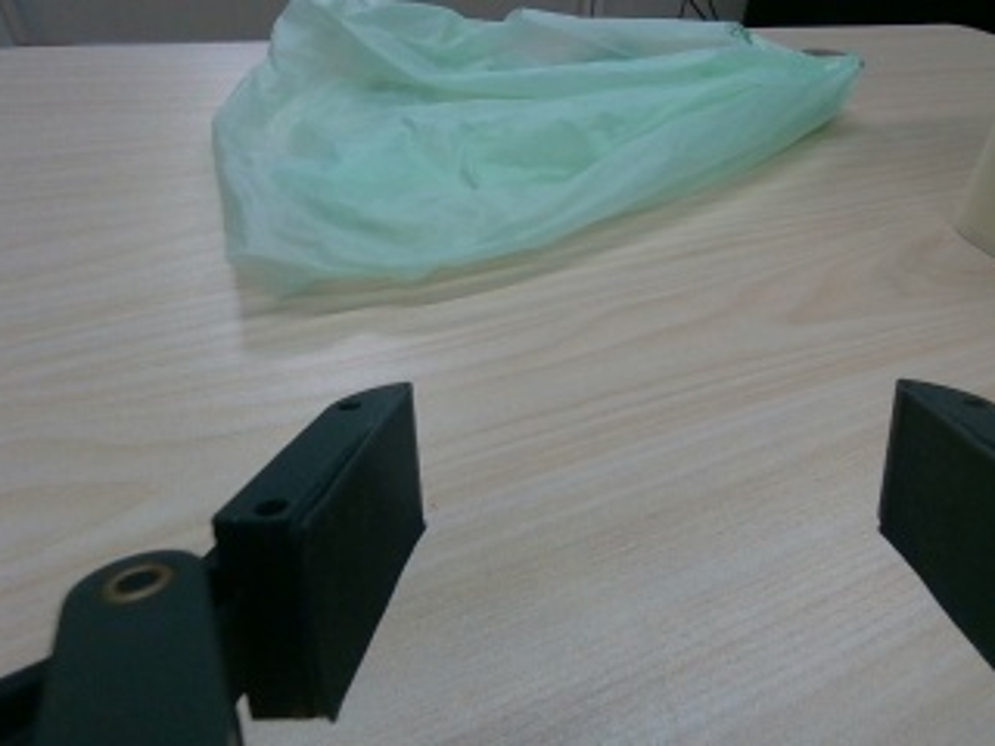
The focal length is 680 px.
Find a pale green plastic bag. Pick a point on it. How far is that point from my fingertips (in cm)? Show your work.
Where the fingertips would meet: pixel (656, 418), depth ≈ 11.4 cm
Pale green plastic bag: pixel (436, 135), depth ≈ 28.7 cm
Forward = object depth - fingertip depth = 28.7 - 11.4 = 17.3 cm
Right of the fingertips ≈ -7.9 cm
Down from the fingertips ≈ -10.9 cm
Distance = √(forward² + right² + down²) = √(17.3² + (-7.9)² + (-10.9)²) = 21.9 cm
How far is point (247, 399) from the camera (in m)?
0.189
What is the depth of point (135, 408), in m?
0.182
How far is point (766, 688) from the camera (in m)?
0.143
